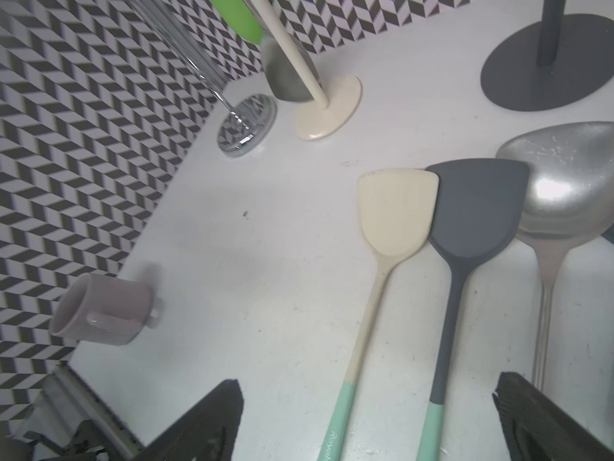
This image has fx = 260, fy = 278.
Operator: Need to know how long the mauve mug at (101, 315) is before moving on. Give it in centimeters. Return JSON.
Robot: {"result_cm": 15.4}
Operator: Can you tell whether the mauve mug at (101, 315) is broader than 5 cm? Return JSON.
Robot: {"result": true}
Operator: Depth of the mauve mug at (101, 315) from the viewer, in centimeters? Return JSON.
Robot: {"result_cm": 38.9}
